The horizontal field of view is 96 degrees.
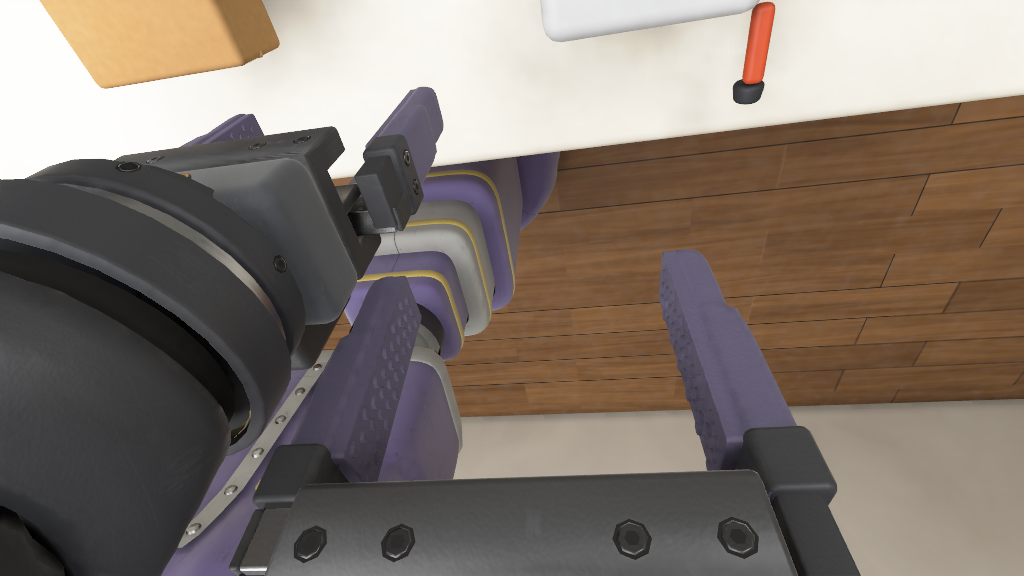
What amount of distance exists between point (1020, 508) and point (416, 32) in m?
2.03

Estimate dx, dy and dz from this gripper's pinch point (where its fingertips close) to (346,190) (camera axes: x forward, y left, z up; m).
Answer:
(0.003, 0.054, 0.028)

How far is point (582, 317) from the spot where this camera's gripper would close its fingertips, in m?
1.40

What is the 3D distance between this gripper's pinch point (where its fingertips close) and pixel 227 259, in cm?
7.3

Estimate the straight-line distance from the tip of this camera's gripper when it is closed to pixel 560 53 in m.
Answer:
0.27

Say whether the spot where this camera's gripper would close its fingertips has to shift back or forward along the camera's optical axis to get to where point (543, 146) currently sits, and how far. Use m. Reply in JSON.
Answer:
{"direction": "forward", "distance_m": 0.256}

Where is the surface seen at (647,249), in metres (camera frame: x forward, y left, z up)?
(1.321, -0.387, 0.110)

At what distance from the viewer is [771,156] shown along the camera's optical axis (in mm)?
1124

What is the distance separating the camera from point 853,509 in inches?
55.68

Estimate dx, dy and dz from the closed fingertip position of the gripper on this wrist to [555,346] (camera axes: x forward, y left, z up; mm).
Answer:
(1472, -145, -203)

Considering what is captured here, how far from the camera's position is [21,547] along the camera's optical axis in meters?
0.06

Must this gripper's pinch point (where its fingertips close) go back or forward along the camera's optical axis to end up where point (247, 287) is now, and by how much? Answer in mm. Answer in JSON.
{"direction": "back", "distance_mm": 41}

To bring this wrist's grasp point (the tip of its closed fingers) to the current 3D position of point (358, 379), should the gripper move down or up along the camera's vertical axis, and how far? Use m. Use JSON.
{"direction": "down", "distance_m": 0.021}

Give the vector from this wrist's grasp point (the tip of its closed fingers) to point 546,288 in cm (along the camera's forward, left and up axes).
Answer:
(131.0, -10.2, -0.2)

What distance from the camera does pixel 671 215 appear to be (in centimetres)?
124.6

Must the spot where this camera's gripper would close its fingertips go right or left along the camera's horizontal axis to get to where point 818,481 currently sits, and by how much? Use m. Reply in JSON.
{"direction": "right", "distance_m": 0.040}

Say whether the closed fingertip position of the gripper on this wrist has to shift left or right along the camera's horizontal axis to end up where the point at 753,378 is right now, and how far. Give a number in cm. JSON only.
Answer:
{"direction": "right", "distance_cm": 3.9}

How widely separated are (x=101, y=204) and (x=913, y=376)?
2087 mm

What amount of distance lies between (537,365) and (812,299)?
0.89 meters

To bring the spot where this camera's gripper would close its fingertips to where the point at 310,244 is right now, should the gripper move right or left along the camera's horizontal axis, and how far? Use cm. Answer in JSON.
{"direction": "left", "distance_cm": 5.3}
